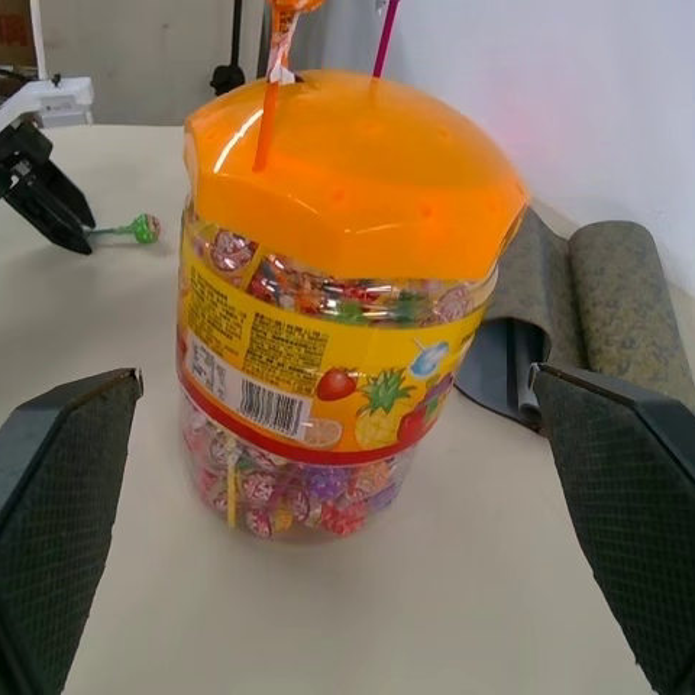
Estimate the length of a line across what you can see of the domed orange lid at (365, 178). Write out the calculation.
True size ≈ 13.3 cm
Edge pixels: (199, 111), (509, 237)
Size in the image = sqrt((509 - 199)^2 + (237 - 111)^2) = 335 px
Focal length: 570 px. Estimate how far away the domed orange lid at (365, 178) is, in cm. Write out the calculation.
Depth = focal length * true size / size in the image = 570 * 13.3 / 335 = 22.6 cm
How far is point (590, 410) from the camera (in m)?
0.083
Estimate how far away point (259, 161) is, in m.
0.198
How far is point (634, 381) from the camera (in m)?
0.403
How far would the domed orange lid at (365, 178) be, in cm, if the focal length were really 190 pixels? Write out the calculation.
Depth = focal length * true size / size in the image = 190 * 13.3 / 335 = 7.5 cm
